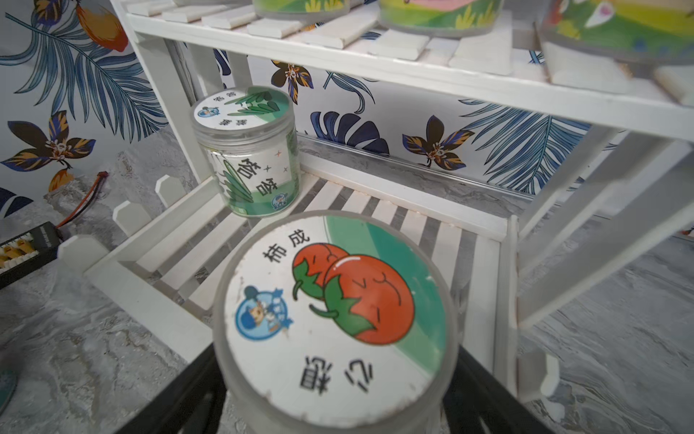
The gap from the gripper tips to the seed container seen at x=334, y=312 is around 0.04m.
